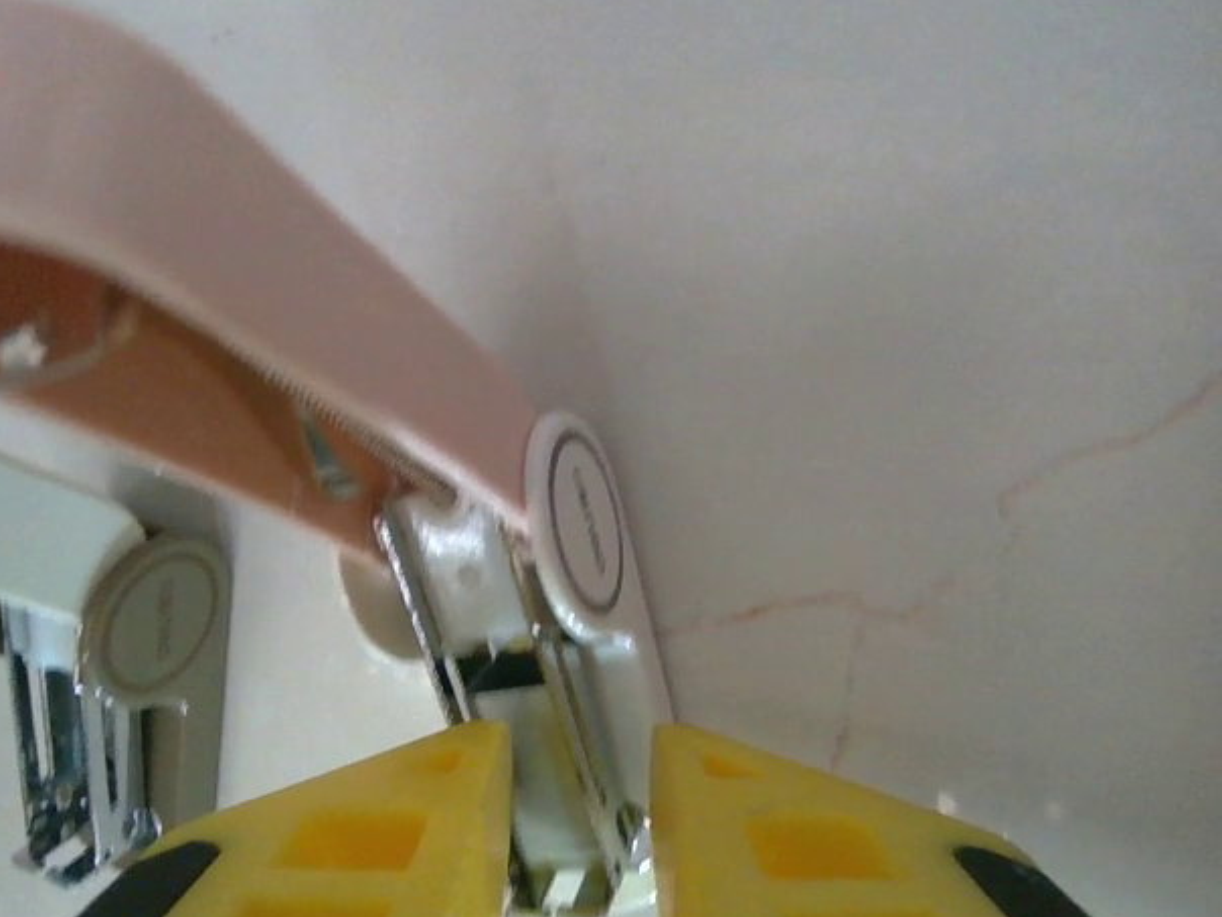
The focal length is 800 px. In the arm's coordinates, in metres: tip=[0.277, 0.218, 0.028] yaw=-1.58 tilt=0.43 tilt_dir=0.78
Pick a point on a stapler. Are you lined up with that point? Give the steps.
Stapler: pixel (104, 618)
Going straight down, the gripper lands at: (582, 760)
Gap right in the picture ≈ -0.063 m
Gap up in the picture ≈ 0.013 m
Picture right, in the arm's axes = (cos(yaw), sin(yaw)) = (cos(-1.58), sin(-1.58)) = (-0.009, -1.000)
Picture up, in the arm's axes = (-sin(yaw), cos(yaw)) = (1.000, -0.009)
Move = gap right × picture right + gap up × picture up = -0.063 × (-0.009, -1.000) + 0.013 × (1.000, -0.009) = (0.014, 0.063) m
New position = tip + move = (0.277, 0.218) + (0.014, 0.063) = (0.291, 0.281) m
Distance to move = √(0.014² + 0.063²) = 0.065 m
Lined up (within 0.02 m)? 0.065 ≥ 0.02, so no
